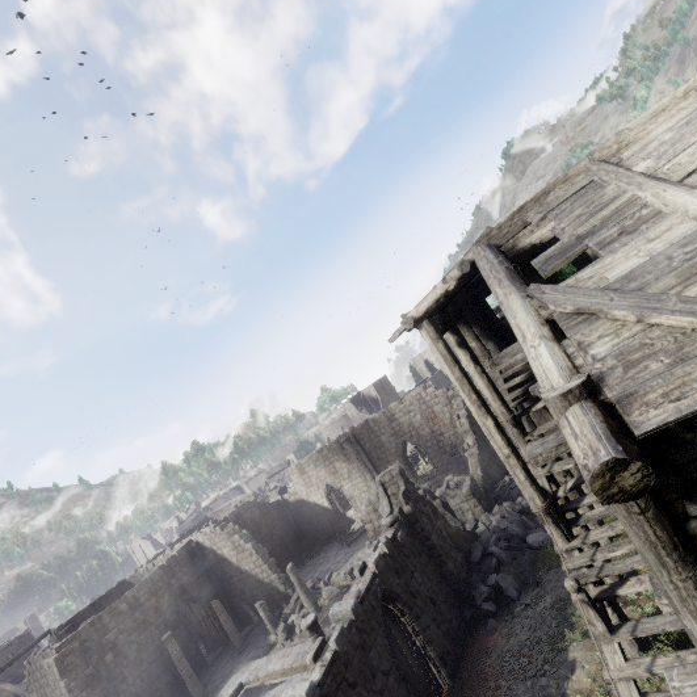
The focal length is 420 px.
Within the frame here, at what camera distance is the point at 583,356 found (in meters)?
5.44

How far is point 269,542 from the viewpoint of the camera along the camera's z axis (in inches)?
1375

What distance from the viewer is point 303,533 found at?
37836mm

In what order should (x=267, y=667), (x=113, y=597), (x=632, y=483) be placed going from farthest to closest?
(x=113, y=597), (x=267, y=667), (x=632, y=483)

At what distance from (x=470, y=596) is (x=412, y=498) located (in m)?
3.86

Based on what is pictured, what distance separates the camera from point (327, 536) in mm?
36861

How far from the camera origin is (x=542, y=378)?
5607mm

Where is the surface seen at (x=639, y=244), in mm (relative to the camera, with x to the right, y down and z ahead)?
(4073, -1455, 6126)

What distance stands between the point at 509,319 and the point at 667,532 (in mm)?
3573

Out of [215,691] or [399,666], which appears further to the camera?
[215,691]

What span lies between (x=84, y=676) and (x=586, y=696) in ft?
77.9

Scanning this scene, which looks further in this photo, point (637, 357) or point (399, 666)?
point (399, 666)

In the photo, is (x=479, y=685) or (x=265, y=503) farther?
(x=265, y=503)

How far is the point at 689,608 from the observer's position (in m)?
4.64

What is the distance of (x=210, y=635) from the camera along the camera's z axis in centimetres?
2807

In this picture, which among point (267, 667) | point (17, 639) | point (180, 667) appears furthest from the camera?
point (17, 639)

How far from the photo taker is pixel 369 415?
209 ft

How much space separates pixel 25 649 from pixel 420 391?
40179mm

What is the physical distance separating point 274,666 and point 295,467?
1713 cm

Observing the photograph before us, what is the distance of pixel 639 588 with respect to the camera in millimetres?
8629

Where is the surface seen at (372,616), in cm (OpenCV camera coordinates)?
(62, 745, 1183)

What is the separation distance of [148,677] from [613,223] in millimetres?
30776

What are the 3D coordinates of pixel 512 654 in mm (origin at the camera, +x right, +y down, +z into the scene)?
(4724, 8890, 12615)
